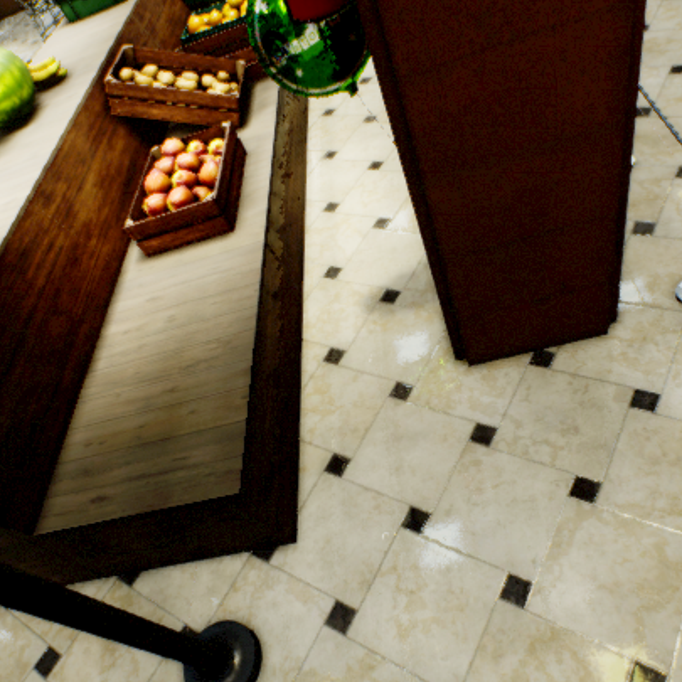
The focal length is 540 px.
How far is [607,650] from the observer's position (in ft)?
4.88

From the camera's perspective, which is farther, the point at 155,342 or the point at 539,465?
the point at 155,342

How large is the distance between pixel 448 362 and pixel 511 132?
1.07m

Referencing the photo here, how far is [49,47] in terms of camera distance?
429cm

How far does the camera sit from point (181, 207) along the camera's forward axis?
2.82 m

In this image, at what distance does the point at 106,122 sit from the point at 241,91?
809 millimetres

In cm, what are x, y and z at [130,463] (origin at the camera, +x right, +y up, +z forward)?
(-78, -47, 202)

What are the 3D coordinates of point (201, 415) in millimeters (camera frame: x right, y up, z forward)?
(-522, -294, 2064)

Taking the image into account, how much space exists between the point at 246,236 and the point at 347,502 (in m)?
1.40

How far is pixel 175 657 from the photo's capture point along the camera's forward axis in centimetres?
161

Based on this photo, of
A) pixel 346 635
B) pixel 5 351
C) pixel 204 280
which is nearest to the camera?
pixel 346 635

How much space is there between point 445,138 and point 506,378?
1.06 m

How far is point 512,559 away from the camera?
176 centimetres

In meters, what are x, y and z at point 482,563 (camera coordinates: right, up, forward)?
(0.50, -0.79, 1.79)

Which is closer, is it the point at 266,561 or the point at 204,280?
the point at 266,561

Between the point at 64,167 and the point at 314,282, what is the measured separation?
4.48 feet

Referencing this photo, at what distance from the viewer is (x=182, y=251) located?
2869 millimetres

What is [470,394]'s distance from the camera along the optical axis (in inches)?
89.2

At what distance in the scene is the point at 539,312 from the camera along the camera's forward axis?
6.99 ft

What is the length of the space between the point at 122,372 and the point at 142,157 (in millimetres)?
1734

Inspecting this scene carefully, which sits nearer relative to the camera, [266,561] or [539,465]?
[539,465]

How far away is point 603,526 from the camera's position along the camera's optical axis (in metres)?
1.73

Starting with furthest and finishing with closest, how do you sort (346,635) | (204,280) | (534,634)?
1. (204,280)
2. (346,635)
3. (534,634)
